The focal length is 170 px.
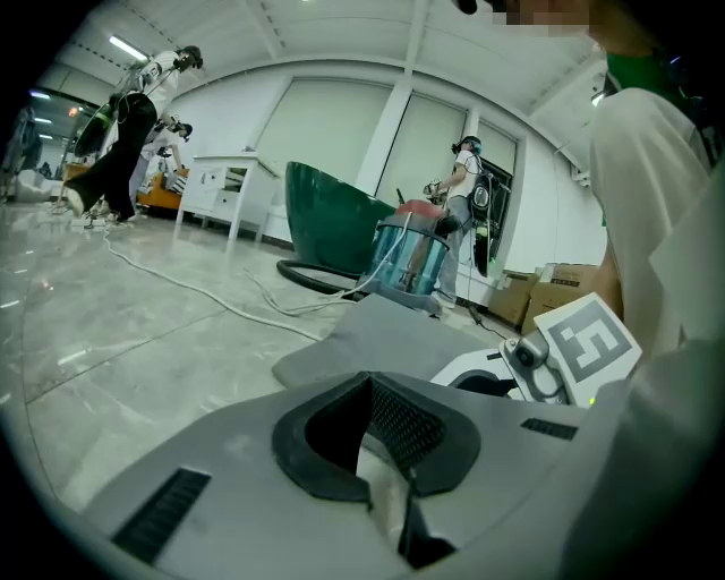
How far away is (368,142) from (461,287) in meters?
2.00

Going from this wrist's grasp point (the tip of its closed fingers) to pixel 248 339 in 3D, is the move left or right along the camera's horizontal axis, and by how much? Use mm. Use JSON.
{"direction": "left", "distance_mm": 185}

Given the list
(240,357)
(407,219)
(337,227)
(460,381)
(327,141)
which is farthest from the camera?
(327,141)

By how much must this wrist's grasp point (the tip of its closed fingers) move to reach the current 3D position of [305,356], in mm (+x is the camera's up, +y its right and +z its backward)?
(-43, -94, -119)

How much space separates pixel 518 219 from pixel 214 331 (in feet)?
8.51

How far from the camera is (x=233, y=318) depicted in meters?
0.26

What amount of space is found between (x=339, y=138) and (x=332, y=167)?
40.6 centimetres

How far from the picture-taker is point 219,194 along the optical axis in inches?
46.27

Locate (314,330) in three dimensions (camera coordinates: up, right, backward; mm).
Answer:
(-81, -101, -325)

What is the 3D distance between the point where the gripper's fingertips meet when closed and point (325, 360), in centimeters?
14.7

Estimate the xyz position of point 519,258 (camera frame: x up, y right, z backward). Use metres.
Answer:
(0.359, 1.807, -1.597)

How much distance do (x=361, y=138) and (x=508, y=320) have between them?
2.53 m

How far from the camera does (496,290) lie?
5.254 feet

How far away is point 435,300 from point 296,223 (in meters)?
0.98

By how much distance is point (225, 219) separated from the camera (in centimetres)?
123.1

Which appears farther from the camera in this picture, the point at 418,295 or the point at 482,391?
the point at 418,295

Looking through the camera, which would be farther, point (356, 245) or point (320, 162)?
point (320, 162)

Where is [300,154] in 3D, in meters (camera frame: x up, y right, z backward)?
(1.644, -0.788, -1.694)

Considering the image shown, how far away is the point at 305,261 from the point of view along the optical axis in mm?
1165

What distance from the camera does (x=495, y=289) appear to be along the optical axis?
162.3cm

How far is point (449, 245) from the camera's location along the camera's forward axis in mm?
611

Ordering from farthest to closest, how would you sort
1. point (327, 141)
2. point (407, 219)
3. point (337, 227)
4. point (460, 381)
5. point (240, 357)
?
point (327, 141) > point (337, 227) > point (407, 219) > point (240, 357) > point (460, 381)

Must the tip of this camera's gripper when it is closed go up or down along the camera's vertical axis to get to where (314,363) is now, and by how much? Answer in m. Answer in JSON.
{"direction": "down", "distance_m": 0.050}

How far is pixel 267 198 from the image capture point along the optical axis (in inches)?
60.45

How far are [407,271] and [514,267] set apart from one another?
6.224ft

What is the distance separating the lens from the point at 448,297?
1.33 metres

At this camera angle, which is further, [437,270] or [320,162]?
[320,162]
